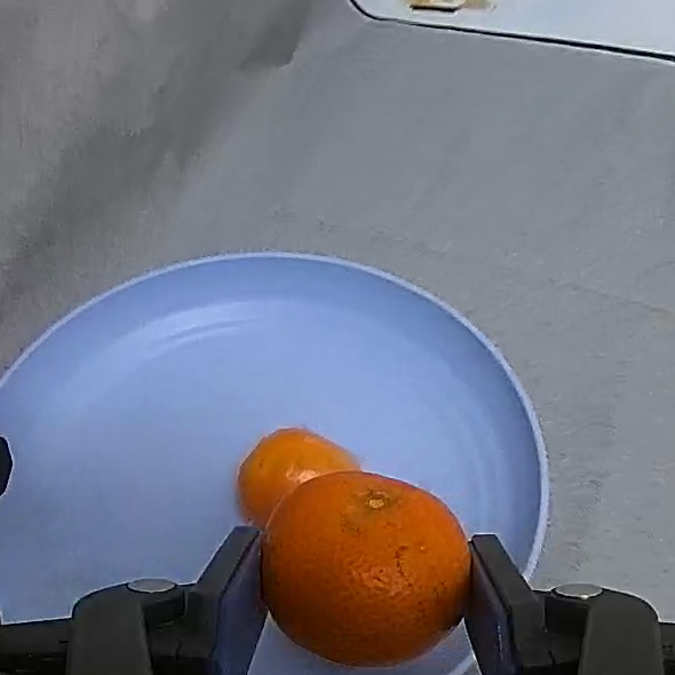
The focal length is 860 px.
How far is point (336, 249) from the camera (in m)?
0.384
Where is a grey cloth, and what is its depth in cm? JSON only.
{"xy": [156, 80], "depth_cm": 37.1}
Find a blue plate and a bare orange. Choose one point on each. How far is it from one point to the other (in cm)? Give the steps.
Blue plate: pixel (130, 415), depth ≈ 31.0 cm
Bare orange: pixel (365, 561), depth ≈ 12.5 cm
Offset in the image plane ≈ 8.9 cm
Depth offset = 31.0 − 12.5 = 18.5 cm
Total distance = √(offset in the image plane² + depth offset²) = √(8.9² + 18.5²) = 20.5 cm
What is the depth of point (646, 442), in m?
0.312
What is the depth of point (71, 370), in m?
0.314
